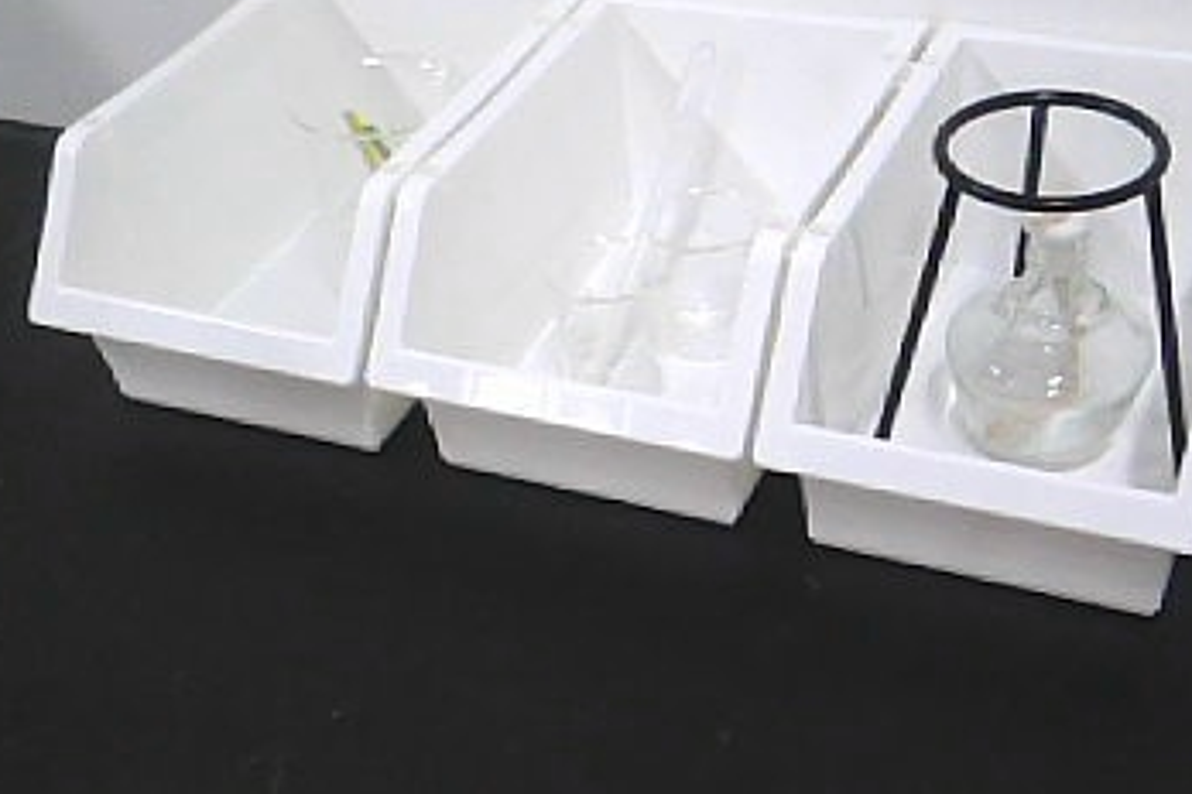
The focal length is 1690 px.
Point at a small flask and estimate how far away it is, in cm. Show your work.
Pixel: (1046, 350)
Endpoints: (981, 291), (1122, 416)
Apparent size = sqrt((1122 - 981)^2 + (416 - 291)^2) = 188 px
True size: about 7.5 cm
Depth = focal length * true size / apparent size = 1690 * 7.5 / 188 = 67.4 cm
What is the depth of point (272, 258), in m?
0.814
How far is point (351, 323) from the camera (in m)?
0.649
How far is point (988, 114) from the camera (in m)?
0.628
